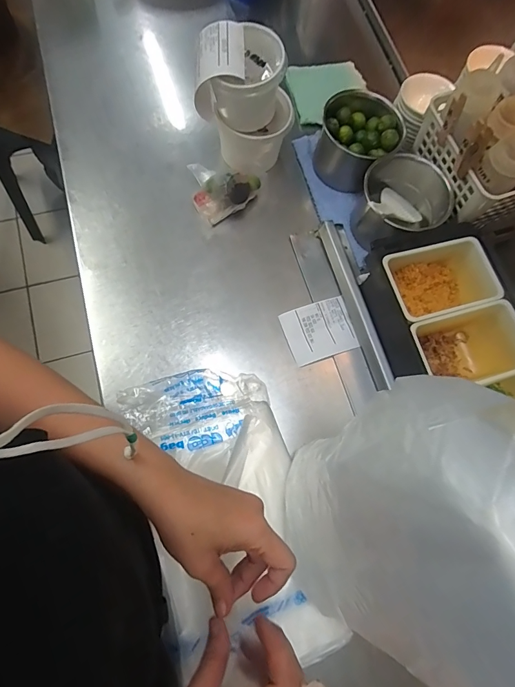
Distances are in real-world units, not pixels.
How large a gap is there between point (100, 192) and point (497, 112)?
1.772 feet

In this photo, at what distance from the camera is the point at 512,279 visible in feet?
1.548

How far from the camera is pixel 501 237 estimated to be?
1.539ft

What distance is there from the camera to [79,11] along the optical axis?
2.271 ft

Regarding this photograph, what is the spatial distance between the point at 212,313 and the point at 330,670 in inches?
16.80

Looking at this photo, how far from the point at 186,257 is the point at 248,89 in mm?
220

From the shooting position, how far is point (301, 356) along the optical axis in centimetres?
49.6

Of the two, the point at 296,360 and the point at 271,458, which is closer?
the point at 271,458

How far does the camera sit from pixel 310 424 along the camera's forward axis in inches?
18.51

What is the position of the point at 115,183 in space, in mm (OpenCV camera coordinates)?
(-217, -244, 569)

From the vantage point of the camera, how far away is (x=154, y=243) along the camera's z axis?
53.8 centimetres

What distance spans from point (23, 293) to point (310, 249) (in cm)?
124.2

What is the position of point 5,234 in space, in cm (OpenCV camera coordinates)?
(-96.9, -42.1, 143.7)

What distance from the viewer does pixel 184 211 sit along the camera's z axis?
0.554 metres

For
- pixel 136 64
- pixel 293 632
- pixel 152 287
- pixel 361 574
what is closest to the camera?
pixel 361 574

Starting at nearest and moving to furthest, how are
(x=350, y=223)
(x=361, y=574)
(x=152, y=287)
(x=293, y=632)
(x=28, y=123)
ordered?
(x=361, y=574)
(x=293, y=632)
(x=152, y=287)
(x=350, y=223)
(x=28, y=123)

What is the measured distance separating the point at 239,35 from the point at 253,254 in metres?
0.257

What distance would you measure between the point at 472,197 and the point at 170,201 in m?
0.415

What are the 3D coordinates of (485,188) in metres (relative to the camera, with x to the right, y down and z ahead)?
(0.281, -0.190, 0.460)

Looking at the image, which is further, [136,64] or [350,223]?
[136,64]

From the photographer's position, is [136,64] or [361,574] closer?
[361,574]

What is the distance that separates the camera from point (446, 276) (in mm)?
494

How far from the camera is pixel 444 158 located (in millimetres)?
497
